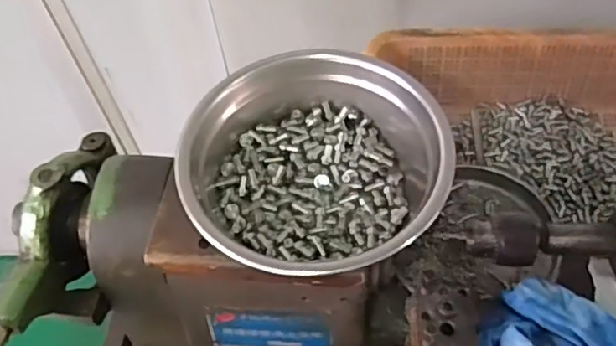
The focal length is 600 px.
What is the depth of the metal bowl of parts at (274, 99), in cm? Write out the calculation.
Endpoints: (174, 163), (456, 163)
Physical span ≈ 19.0 cm
Span in the image = 456 - 174 = 282 px
Distance = focal length * physical span / span in the image = 600 * 19.0 / 282 = 40.4 cm
